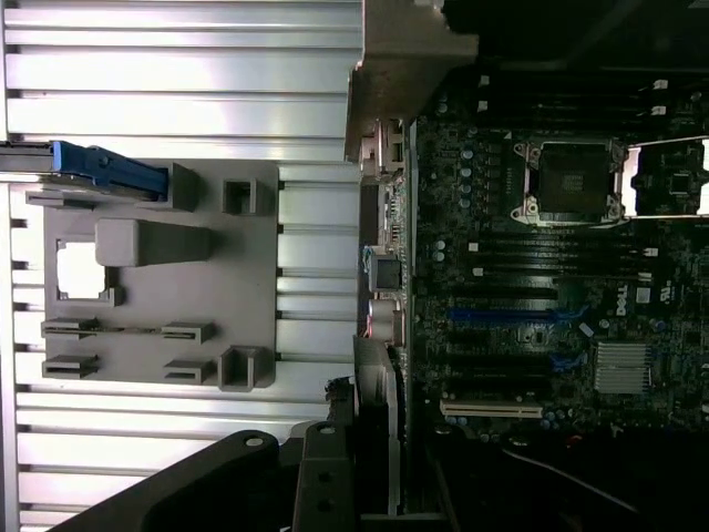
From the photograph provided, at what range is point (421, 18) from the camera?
0.321 ft

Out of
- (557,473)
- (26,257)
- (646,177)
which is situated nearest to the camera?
(557,473)

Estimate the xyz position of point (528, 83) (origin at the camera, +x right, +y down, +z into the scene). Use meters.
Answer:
(0.147, -0.158, 0.363)

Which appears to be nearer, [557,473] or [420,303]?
[557,473]

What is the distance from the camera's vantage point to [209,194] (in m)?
0.40

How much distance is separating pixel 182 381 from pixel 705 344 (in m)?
0.46

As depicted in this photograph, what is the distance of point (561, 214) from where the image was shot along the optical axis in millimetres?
371

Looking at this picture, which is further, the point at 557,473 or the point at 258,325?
the point at 258,325

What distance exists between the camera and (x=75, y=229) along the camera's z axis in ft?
1.31

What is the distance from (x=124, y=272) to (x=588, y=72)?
44.4 cm

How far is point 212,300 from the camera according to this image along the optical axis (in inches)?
15.87

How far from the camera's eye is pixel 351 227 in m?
0.40

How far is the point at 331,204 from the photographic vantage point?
39.7 centimetres

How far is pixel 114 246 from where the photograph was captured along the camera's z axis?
0.850 ft

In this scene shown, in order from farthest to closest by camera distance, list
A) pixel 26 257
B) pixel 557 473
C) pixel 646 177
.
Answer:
pixel 26 257 → pixel 646 177 → pixel 557 473

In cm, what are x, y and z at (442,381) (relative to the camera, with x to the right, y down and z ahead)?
(7.9, 9.8, 38.6)

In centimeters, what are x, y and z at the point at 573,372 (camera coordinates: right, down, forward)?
(19.4, 8.9, 38.1)

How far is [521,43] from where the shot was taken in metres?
0.32

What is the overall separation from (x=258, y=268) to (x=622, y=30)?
33.2cm

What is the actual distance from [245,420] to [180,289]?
138 mm

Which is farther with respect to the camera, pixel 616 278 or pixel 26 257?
pixel 26 257

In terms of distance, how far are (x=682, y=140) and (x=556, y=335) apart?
0.18 m

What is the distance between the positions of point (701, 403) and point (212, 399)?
443 mm
